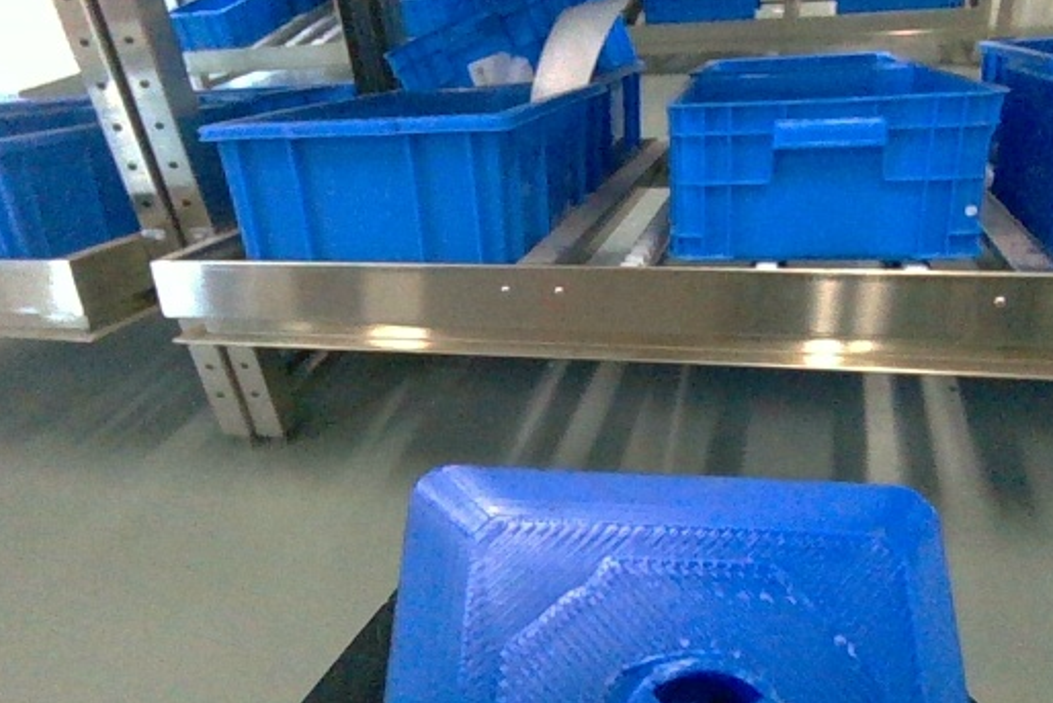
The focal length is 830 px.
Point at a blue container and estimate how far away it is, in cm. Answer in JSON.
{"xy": [824, 156], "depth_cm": 82.1}
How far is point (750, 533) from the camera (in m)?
0.07
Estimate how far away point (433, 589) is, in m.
0.07
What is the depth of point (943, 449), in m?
1.12
